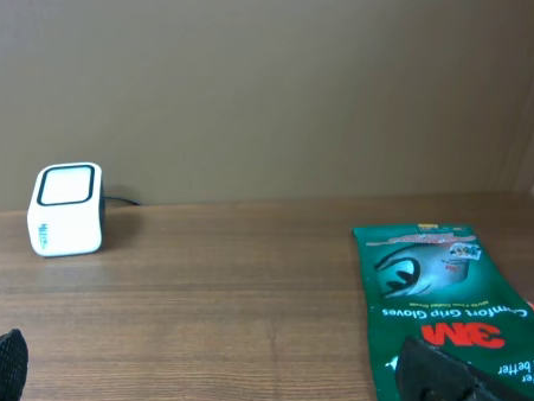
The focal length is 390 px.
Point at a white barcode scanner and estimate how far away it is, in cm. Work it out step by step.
Location: (66, 208)
Endpoints: (29, 209), (103, 209)
Apparent size = 103 − 29 = 74 px
Actual size ≈ 9.4 cm
Depth = focal length × actual size ÷ apparent size = 390 × 9.4 ÷ 74 = 49.5 cm
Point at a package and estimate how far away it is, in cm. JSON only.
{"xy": [443, 298], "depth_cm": 37.3}
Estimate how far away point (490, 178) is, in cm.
64.4
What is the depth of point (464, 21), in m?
0.537
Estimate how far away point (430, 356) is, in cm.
8.1
